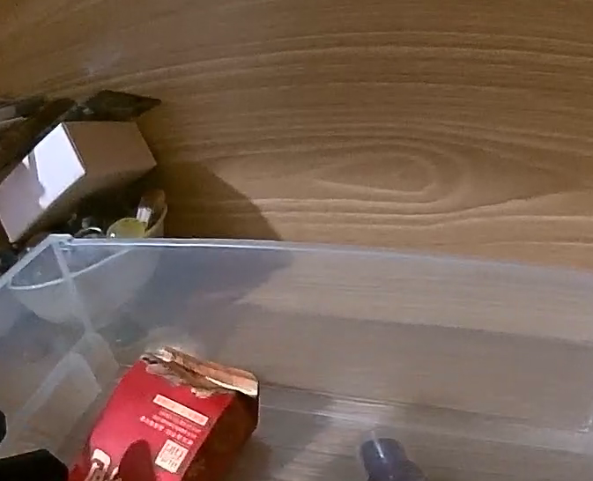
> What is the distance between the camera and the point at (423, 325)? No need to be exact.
20 cm
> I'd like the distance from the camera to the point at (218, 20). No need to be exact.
28 cm
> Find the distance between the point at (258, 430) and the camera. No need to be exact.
22 cm
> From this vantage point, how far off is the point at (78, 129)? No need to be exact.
27 cm
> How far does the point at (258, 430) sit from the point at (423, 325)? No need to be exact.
8 cm
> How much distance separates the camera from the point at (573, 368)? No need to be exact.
18 cm
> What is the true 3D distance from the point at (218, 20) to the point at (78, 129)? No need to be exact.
9 cm
